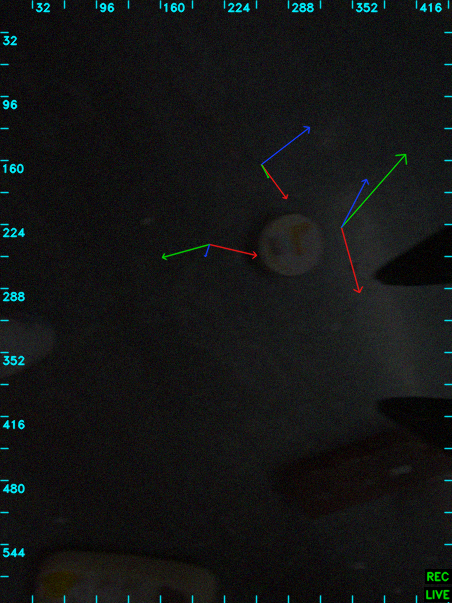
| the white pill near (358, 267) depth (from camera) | 22 centimetres |
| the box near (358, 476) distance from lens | 21 centimetres |
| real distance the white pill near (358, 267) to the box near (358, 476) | 15 centimetres |
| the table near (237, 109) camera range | 21 centimetres |
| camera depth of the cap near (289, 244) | 20 centimetres |
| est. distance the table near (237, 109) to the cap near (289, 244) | 8 centimetres |
